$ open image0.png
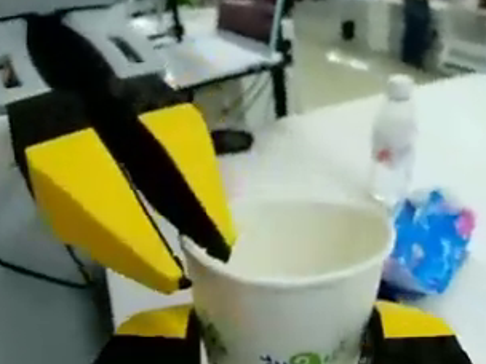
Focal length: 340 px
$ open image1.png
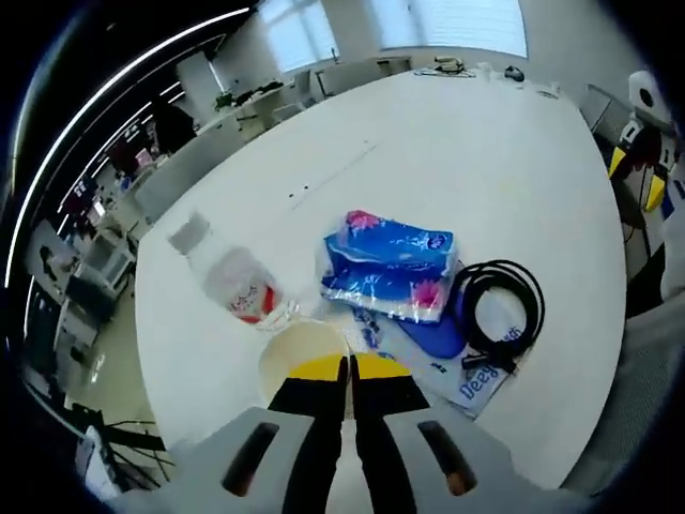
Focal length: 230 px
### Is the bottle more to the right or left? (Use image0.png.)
right

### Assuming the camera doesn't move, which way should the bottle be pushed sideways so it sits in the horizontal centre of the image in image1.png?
right

